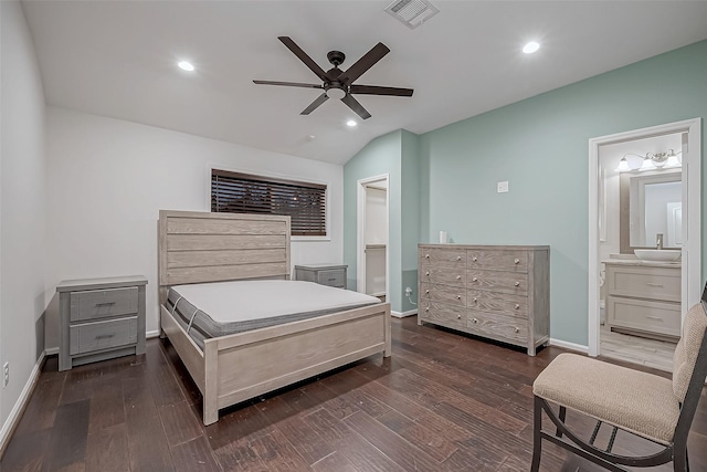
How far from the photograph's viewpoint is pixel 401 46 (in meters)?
2.61

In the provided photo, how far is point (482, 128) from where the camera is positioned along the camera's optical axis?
3.85m

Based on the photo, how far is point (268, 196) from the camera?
4559 mm

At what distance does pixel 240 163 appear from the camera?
425 cm

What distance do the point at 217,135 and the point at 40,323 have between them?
262 centimetres

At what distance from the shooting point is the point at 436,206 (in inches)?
173

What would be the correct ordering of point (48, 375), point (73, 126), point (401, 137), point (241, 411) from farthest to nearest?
point (401, 137), point (73, 126), point (48, 375), point (241, 411)

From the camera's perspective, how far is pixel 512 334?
10.2 ft

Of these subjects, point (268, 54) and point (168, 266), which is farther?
point (168, 266)

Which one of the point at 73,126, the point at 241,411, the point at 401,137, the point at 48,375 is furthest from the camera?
the point at 401,137

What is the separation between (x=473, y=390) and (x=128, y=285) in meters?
3.17

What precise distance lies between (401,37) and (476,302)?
2.71 meters

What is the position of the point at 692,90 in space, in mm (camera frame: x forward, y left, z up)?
(2479, -2759, 1188)

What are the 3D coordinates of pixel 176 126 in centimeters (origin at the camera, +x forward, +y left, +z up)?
(359, 210, 129)

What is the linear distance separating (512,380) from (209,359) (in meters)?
2.28

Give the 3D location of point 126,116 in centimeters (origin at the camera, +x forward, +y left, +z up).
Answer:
(329, 246, 129)

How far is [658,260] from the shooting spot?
3.66 m

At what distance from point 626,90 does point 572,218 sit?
1224mm

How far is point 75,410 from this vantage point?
2027mm

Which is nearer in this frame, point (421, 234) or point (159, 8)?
point (159, 8)

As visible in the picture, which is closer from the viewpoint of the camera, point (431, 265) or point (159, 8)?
point (159, 8)

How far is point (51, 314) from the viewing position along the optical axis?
9.67 feet

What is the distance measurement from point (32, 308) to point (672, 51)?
5.65 m
